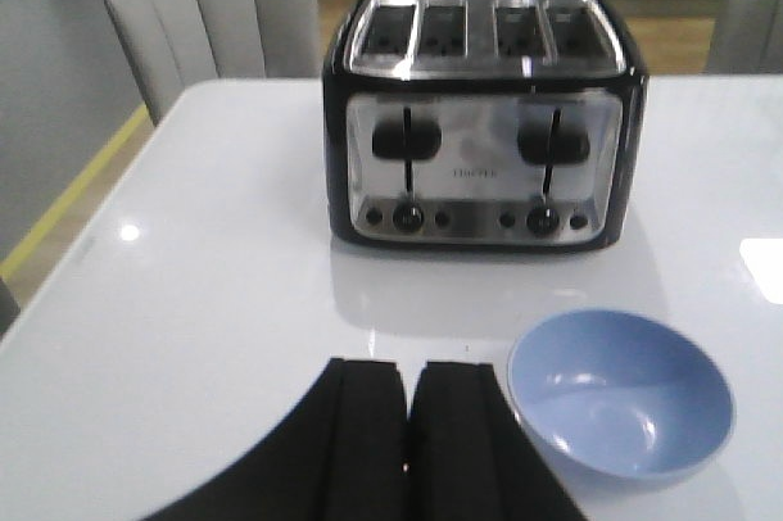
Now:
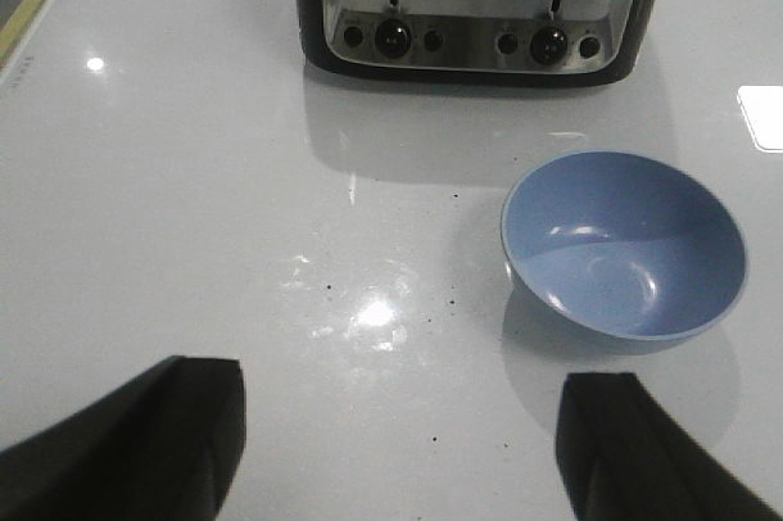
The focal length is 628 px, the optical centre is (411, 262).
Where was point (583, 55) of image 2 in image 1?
[573, 228]
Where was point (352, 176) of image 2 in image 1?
[372, 332]
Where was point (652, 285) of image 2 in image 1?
[651, 428]
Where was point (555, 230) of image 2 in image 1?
[557, 378]
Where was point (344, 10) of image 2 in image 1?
[367, 197]
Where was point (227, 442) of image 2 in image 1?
on the gripper
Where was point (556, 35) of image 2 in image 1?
[548, 213]
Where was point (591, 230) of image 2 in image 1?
[590, 378]
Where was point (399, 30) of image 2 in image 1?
[414, 211]
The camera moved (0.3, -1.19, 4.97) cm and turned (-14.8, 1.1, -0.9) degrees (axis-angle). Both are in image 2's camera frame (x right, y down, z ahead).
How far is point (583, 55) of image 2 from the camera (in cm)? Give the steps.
Match in image 1: (573, 228)
Lens distortion: small
With the camera's turn undone = (573, 228) rotated by (14.8, -1.1, 0.9) degrees = (570, 62)
Disparity in x = 570 − 583 = -13 px
Pixels from centre = 570 − 411 = 159 px
Depth = (focal length × move right − pixels from centre × move ahead) ÷ disparity = (628 × 0.3 − 159 × 4.97) ÷ (-13) = (188.4 − 790.23) ÷ (-13) = -601.83 ÷ (-13) = 46.3 cm
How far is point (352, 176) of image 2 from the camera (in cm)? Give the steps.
Match in image 1: (372, 332)
Lens distortion: small
With the camera's turn undone = (372, 332) rotated by (14.8, -1.1, 0.9) degrees = (360, 168)
Disparity in x = 360 − 352 = 8 px, too small to triangulate
Depth ≈ 44.8 cm
